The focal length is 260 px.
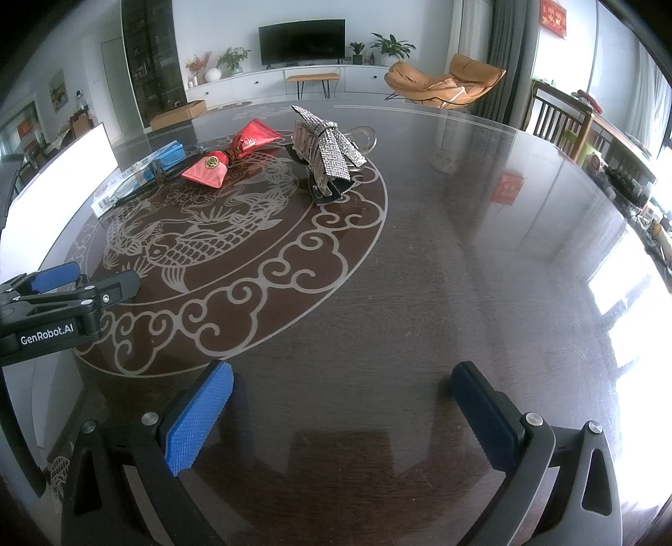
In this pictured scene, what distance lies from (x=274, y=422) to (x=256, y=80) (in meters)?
3.06

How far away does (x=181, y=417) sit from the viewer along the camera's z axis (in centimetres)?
6.7

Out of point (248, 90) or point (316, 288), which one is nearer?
point (316, 288)

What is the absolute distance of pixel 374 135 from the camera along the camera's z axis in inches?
11.23

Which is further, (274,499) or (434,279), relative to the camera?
(434,279)

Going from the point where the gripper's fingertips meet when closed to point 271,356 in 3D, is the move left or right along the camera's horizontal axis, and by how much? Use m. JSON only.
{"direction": "left", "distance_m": 0.034}

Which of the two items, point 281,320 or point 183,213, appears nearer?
point 281,320

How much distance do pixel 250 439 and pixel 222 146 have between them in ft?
1.08

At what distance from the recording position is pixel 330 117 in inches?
13.05

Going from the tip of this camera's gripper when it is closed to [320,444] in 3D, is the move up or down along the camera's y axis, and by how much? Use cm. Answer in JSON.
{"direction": "down", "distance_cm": 3.2}

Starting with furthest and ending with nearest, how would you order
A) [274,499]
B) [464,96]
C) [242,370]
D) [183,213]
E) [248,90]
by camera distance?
[248,90] > [464,96] > [183,213] > [242,370] > [274,499]

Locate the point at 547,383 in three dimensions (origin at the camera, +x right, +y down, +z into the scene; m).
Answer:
(0.124, 0.056, 0.108)

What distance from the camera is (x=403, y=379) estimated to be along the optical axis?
0.12 metres

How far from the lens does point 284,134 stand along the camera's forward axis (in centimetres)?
28.8

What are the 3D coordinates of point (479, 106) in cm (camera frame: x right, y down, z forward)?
(141.5, -184.3, 184.5)

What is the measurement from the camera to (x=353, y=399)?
0.11 m

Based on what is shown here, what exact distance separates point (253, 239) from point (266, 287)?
0.04 meters

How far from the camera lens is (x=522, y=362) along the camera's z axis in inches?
4.64

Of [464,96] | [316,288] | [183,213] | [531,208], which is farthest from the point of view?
[464,96]

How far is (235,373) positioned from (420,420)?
0.09 m

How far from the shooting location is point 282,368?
119 millimetres

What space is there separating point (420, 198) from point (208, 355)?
0.20 meters

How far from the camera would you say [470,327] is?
0.435 feet

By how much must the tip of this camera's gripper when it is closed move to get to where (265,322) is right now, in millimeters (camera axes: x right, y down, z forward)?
(-40, -18, 4)

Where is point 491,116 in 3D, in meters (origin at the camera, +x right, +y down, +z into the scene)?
(1.483, -1.670, 1.775)

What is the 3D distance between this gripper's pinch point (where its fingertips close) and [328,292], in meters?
0.04

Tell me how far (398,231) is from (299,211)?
7.5 centimetres
